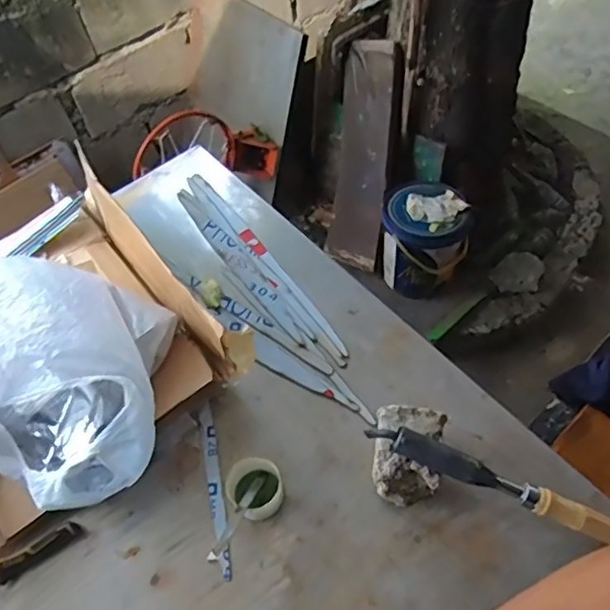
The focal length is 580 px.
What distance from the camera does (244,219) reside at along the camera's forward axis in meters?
1.00

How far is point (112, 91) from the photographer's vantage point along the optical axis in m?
1.74

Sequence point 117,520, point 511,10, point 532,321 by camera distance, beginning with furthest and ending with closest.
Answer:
point 532,321, point 511,10, point 117,520

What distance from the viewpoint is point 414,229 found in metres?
1.48

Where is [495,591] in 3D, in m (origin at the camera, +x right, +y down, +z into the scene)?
(0.221, 0.332, 0.675)

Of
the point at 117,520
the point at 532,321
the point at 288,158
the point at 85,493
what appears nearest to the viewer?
the point at 85,493

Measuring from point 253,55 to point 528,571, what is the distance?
1.48 metres

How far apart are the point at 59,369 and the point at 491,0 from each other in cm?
123.9

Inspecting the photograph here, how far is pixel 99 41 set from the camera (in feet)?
5.29

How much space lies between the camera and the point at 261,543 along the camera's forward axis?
0.71 m

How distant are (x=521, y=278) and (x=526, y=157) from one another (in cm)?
51.4

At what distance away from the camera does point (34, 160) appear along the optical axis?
1.71m

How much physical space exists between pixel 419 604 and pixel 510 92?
4.445ft

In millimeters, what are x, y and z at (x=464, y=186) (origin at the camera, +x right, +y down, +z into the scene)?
(458, -341, 1677)

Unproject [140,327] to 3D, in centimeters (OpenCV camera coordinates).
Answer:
(-22.2, 3.1, 78.6)

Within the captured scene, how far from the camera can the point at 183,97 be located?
1.93 m

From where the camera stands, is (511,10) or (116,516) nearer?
(116,516)

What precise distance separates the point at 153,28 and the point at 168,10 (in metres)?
0.07

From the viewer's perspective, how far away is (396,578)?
0.69m

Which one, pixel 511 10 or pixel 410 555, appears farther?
pixel 511 10

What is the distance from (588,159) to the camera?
80.31 inches

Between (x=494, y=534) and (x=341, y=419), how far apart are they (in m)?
0.24

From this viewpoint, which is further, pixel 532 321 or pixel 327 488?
pixel 532 321
